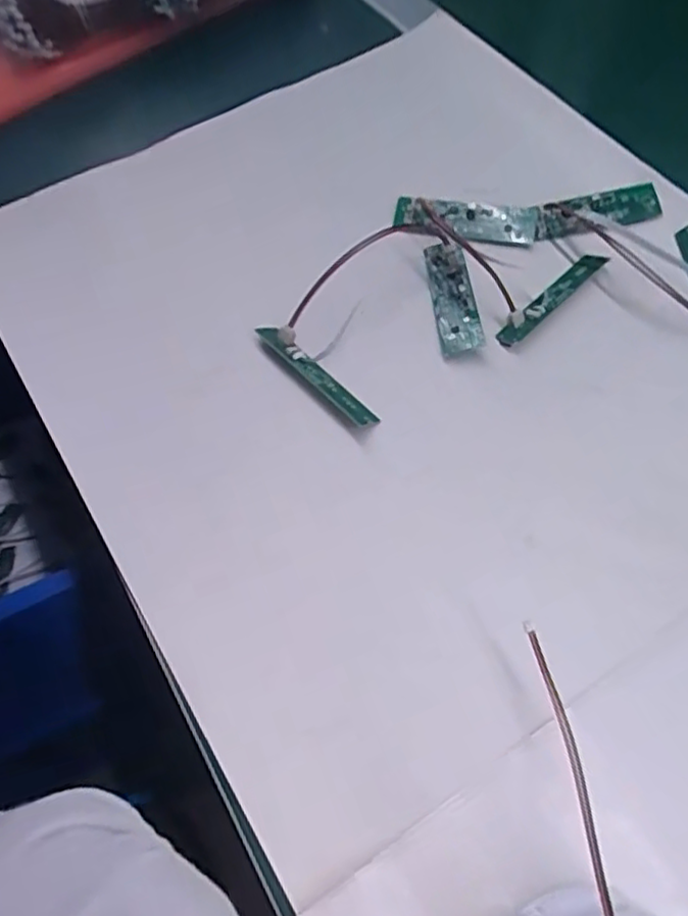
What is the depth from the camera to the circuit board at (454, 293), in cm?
36.5
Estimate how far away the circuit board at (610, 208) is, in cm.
38.9
